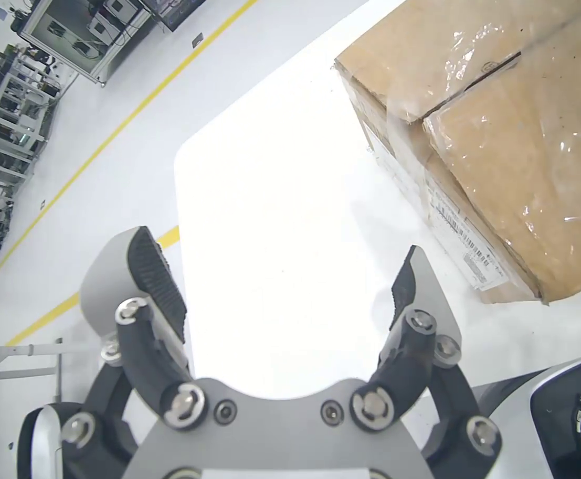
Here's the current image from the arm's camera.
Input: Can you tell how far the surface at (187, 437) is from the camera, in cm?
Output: 5.3 centimetres
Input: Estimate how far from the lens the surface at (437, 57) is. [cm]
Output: 16.9 centimetres
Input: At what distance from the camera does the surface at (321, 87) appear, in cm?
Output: 42.6 centimetres
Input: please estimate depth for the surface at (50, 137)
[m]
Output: 3.368 metres
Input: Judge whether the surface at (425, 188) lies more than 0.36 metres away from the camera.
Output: No
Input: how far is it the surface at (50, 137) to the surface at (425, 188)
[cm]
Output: 509.4 centimetres
